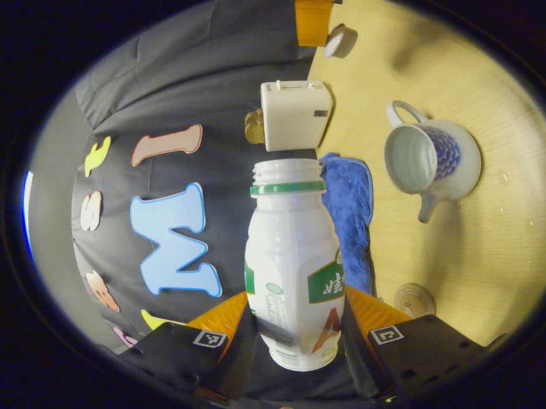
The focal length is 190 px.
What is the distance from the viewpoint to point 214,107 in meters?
0.521

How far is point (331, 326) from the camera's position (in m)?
0.079

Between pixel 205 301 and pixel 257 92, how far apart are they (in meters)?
0.746

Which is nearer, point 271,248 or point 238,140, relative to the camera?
point 271,248

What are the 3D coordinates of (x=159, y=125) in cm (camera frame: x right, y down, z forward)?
(-45.0, -34.2, 53.3)

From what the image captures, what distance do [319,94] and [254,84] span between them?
377 mm

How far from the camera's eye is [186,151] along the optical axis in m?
0.485

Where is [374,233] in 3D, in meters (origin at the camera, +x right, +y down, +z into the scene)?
(0.169, 0.055, 0.264)

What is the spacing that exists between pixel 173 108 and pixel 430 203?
821 millimetres

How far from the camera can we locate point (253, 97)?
0.511 m

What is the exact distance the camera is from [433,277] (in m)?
0.128

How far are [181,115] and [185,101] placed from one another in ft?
0.288

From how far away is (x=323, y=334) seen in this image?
78mm

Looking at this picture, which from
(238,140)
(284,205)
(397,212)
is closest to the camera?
(284,205)

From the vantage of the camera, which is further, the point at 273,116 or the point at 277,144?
the point at 277,144

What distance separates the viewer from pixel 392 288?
0.690 ft

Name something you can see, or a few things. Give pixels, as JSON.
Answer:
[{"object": "water bottle", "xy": [293, 267]}, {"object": "counter", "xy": [486, 261]}]

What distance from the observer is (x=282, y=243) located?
79mm
